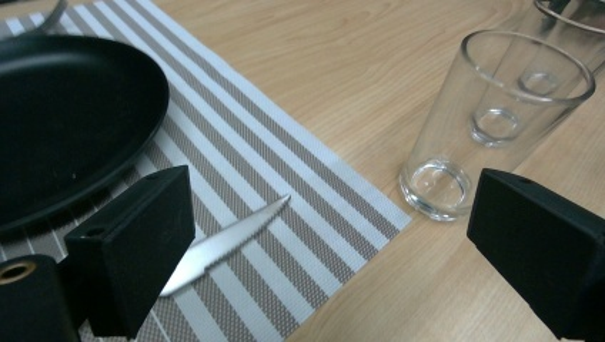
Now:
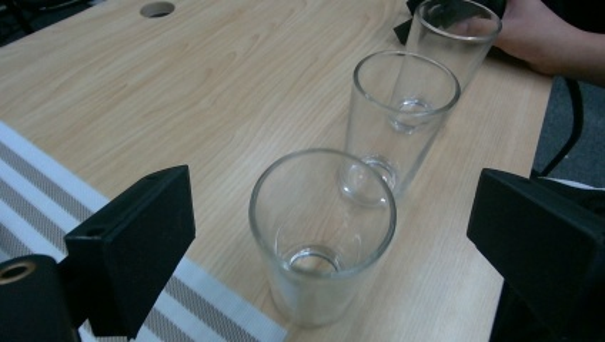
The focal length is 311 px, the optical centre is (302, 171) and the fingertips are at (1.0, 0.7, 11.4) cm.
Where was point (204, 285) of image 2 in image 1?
[338, 167]
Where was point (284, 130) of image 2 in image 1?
[412, 76]
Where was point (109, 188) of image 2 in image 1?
[258, 82]
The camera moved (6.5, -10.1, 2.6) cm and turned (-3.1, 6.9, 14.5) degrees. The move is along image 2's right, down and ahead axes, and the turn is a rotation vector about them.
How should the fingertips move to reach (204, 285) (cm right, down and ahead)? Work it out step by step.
Same point in image 1: (338, 167)
Lens distortion: small
Corrected for the turn = (338, 167) rotated by (3.1, -6.9, -14.5) degrees = (297, 146)
Shift in y = 146 - 285 = -139 px
Pixels from centre = 146 - 171 = -25 px
Depth = (focal length * move down - pixels from centre * move ahead) / shift = (311 * (-10.1) - (-25) * 2.6) / (-139) = (-3141.1 - (-65)) / (-139) = -3076.1 / (-139) = 22.1 cm
Right of the camera = (x - centre x) * depth / focal length = (204 - 302) * 22.1 / 311 = -7.0 cm
Down from the camera = (y - centre y) * depth / focal length = (285 - 171) * 22.1 / 311 = 8.1 cm
From the fingertips = (right, down, depth) - fingertips = (-7.0, 8.1, 22.1) - (1.0, 0.7, 11.4) = (-8.0, 7.4, 10.7) cm
Between the fingers? no
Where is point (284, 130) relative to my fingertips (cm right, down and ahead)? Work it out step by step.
Same point in image 1: (412, 76)
Lens distortion: small
Corrected for the turn = (412, 76) rotated by (3.1, -6.9, -14.5) degrees = (345, 41)
Shift in y = 41 - 130 = -89 px
Pixels from centre = 41 - 171 = -130 px
Depth = (focal length * move down - pixels from centre * move ahead) / shift = (311 * (-10.1) - (-130) * 2.6) / (-89) = (-3141.1 - (-338)) / (-89) = -2803.1 / (-89) = 31.5 cm
Right of the camera = (x - centre x) * depth / focal length = (284 - 302) * 31.5 / 311 = -1.8 cm
Down from the camera = (y - centre y) * depth / focal length = (130 - 171) * 31.5 / 311 = -4.2 cm
From the fingertips = (right, down, depth) - fingertips = (-1.8, -4.2, 31.5) - (1.0, 0.7, 11.4) = (-2.8, -4.9, 20.1) cm
Between the fingers? no
